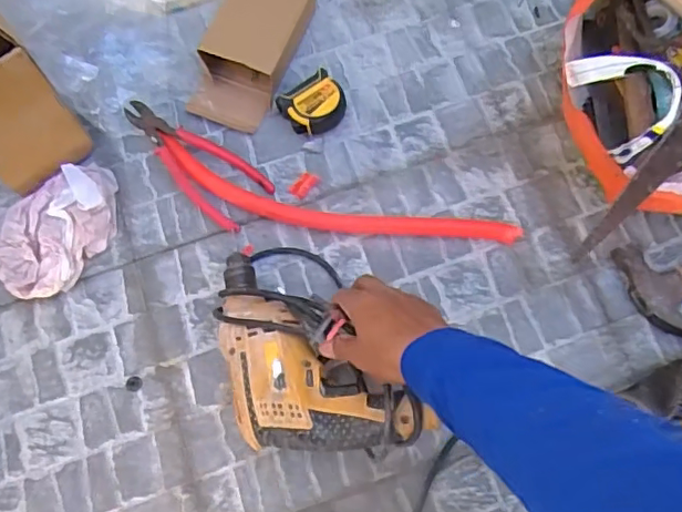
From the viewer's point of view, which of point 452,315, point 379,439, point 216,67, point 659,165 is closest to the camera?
point 379,439

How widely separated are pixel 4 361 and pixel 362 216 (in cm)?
40.7

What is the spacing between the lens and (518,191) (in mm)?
699

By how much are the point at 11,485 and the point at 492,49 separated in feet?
2.327

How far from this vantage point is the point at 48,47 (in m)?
0.698

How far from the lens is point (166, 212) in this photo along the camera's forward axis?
0.694m

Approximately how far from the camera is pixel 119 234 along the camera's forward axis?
2.244ft

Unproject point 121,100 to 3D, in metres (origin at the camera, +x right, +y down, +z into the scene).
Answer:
(-0.258, -0.183, 0.726)

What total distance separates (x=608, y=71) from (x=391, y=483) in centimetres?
42.6

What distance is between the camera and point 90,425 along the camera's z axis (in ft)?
2.048

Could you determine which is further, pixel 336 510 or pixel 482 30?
pixel 482 30

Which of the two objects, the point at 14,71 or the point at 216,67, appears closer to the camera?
the point at 14,71

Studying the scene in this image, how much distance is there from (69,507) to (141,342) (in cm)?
16.9

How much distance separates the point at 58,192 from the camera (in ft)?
2.173

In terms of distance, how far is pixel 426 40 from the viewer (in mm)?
759

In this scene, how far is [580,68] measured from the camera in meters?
0.549

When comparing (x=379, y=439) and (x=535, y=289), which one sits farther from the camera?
(x=535, y=289)

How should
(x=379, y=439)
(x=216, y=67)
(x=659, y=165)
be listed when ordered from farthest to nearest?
(x=216, y=67) → (x=659, y=165) → (x=379, y=439)

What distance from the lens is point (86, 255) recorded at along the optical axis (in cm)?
65.7

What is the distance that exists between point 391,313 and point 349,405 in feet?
0.338

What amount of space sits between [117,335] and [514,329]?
41.5 centimetres

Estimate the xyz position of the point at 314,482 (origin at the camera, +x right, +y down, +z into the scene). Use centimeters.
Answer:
(-2.6, 22.2, 60.8)

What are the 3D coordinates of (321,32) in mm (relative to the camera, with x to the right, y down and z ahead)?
(-24, -274, 762)
